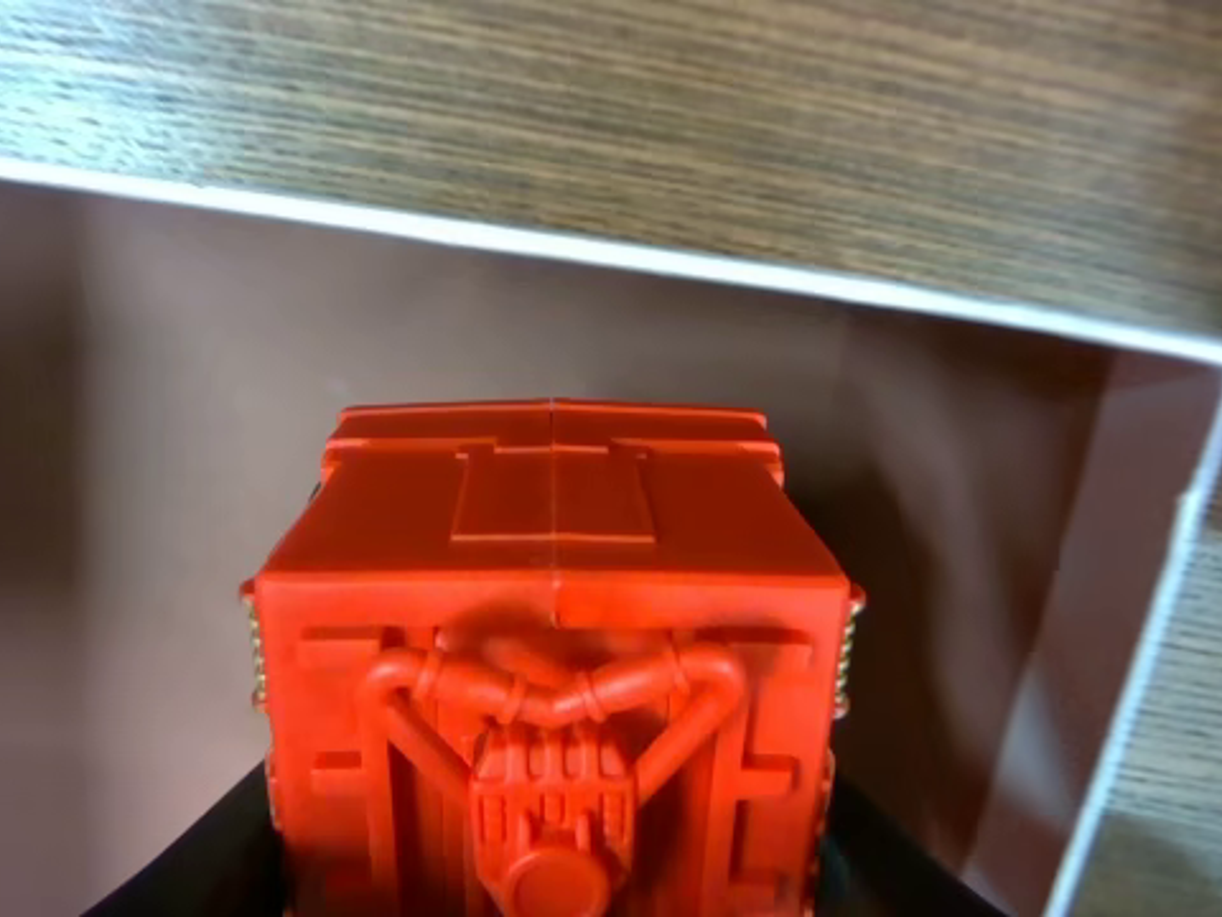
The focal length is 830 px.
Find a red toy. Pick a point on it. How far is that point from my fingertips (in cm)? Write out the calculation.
Where the fingertips would meet: pixel (561, 759), depth ≈ 9.5 cm
Red toy: pixel (556, 599), depth ≈ 6.3 cm
Forward = object depth − fingertip depth = 6.3 − 9.5 = -3.2 cm
Right of the fingertips ≈ 0.0 cm
Down from the fingertips ≈ -2.4 cm
Total distance = √(forward² + right² + down²) = √((-3.2)² + 0.0² + (-2.4)²) = 4.0 cm
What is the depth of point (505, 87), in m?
0.150
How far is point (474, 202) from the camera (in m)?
0.155
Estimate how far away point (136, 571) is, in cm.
17.2
